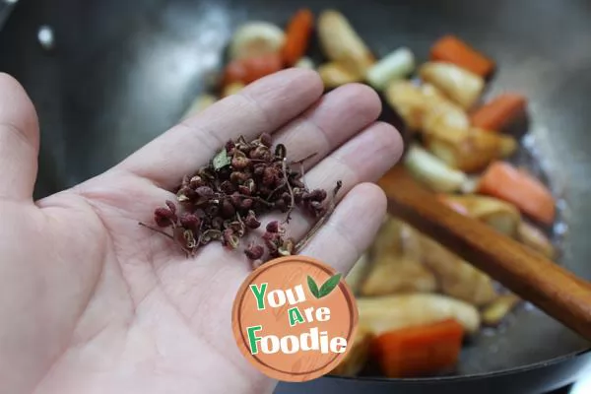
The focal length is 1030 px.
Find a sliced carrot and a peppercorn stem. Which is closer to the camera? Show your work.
Sliced carrot: at (419, 349), depth: about 45.2 cm
Peppercorn stem: at (320, 220), depth: about 38.8 cm
Depths: 38.8 < 45.2
Closer to the camera: peppercorn stem
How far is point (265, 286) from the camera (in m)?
0.347
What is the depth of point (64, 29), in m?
0.533
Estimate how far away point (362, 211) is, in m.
0.389
